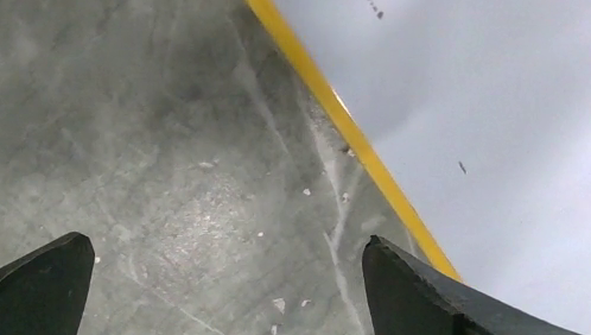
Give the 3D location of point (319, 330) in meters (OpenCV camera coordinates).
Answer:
(0.010, 0.067, 0.210)

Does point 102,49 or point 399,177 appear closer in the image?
point 102,49

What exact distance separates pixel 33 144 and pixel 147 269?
0.059 meters

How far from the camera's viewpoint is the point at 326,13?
0.523 ft

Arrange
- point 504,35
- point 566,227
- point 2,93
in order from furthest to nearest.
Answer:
point 566,227, point 504,35, point 2,93

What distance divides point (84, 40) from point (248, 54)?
49 mm

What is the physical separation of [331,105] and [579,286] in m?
0.142

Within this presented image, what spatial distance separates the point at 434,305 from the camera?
9.5cm

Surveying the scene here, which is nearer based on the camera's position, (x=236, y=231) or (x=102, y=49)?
(x=102, y=49)

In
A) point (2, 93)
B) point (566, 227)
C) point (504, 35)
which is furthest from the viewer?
point (566, 227)

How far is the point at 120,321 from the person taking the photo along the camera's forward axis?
18.9 cm

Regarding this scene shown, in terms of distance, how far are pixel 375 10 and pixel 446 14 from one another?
0.077 ft

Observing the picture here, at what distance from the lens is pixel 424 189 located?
7.55 inches

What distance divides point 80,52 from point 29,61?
0.015 metres

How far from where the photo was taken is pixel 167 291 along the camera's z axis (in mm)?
188

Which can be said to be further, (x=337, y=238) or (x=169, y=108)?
(x=337, y=238)

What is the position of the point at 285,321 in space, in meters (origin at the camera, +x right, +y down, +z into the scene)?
(-0.004, 0.062, 0.205)

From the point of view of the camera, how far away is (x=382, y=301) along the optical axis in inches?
5.14

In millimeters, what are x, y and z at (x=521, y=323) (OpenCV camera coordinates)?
(37, 26, 87)

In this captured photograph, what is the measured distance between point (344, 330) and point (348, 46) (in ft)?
0.380

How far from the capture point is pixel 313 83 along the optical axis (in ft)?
0.550

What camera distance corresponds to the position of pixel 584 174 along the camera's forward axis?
202 mm

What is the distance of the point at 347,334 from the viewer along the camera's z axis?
21.4cm
